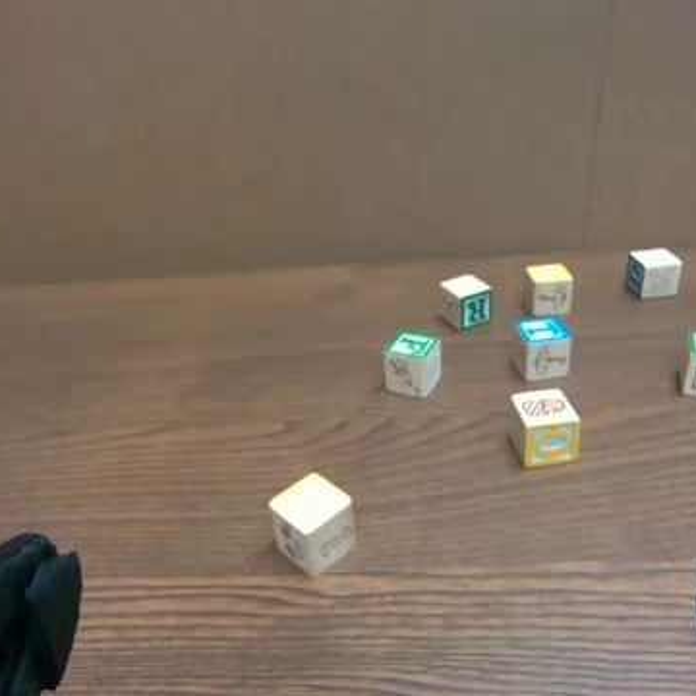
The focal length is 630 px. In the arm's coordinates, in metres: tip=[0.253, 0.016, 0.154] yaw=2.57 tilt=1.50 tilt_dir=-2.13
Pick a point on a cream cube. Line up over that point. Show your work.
Cream cube: pixel (312, 509)
Going straight down, the gripper lands: below the image
Error right in the image ≈ -0.035 m
Error up in the image ≈ 0.152 m
Image right, in the arm's axes = (cos(yaw), sin(yaw)) = (cos(2.57), sin(2.57)) = (-0.841, 0.541)
Image up, in the arm's axes = (-sin(yaw), cos(yaw)) = (-0.541, -0.841)
Move = error right × image right + error up × image up = -0.035 × (-0.841, 0.541) + 0.152 × (-0.541, -0.841) = (-0.053, -0.147) m
New position = tip + move = (0.253, 0.016) + (-0.053, -0.147) = (0.200, -0.131) m
Distance to move = √((-0.053)² + (-0.147)²) = 0.156 m
Already lined up (within 0.02 m)? 0.156 ≥ 0.02, so no
